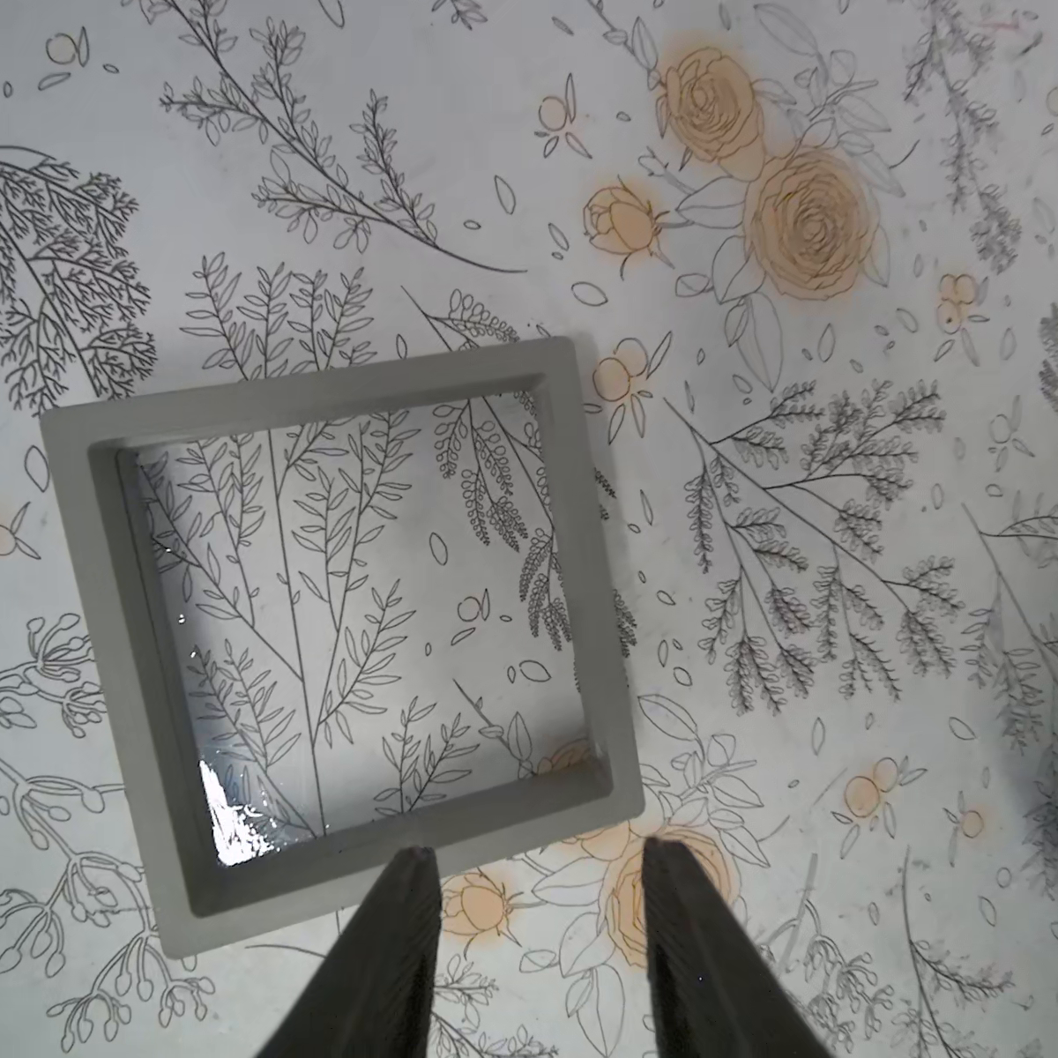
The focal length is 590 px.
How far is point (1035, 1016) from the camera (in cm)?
19.2
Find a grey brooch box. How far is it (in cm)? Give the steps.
Pixel: (218, 905)
Opposite edges: (103, 686), (608, 568)
Apparent size = sqrt((608 - 103)^2 + (686 - 568)^2) = 519 px
Real size: about 11.3 cm
Depth = focal length * real size / apparent size = 590 * 11.3 / 519 = 12.8 cm
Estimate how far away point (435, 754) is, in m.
0.152
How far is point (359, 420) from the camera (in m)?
0.145
